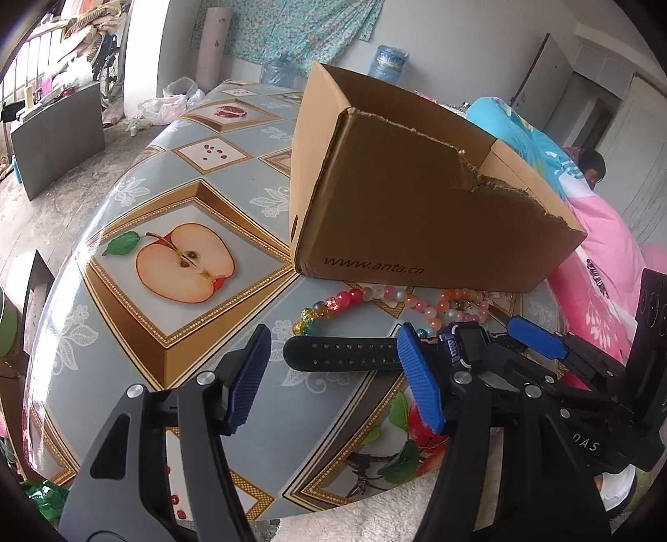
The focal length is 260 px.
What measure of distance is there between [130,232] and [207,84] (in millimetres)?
1967

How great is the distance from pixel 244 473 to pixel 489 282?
24.7 centimetres

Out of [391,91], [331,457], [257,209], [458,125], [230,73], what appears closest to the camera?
[331,457]

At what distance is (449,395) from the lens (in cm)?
6.8

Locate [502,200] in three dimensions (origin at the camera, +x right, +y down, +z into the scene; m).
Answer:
(0.103, -0.040, 0.131)

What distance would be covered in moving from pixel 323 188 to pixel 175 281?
0.351 feet

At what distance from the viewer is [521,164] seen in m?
0.270

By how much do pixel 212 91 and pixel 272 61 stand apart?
4.944 feet

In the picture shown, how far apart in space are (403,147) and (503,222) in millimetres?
98

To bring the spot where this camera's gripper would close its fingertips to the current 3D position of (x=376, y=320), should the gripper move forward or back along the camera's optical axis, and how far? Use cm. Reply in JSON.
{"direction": "forward", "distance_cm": 4.1}

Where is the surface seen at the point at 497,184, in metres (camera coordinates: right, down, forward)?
(0.095, -0.048, 0.123)

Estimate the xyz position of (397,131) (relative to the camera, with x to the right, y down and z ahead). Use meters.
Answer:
(0.026, -0.057, 0.097)

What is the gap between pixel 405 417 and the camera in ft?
0.430

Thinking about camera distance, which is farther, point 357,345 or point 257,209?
point 257,209

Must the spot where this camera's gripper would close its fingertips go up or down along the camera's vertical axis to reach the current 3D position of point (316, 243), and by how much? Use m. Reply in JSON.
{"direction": "up", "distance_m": 0.048}

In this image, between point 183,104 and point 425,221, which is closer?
point 425,221

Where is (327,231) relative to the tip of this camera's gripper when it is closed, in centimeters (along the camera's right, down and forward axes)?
(-0.4, -5.4, 1.2)

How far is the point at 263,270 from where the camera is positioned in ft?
0.551

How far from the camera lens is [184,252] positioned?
0.502 feet

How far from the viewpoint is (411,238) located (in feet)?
0.501

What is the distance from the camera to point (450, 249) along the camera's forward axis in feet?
0.544

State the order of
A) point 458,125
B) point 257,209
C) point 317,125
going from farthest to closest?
1. point 458,125
2. point 257,209
3. point 317,125

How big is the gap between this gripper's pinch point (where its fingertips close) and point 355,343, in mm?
18

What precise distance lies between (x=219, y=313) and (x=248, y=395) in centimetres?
7.4

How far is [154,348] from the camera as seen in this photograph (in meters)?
0.108

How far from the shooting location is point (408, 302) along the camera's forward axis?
0.603 ft

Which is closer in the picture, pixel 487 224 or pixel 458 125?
pixel 487 224
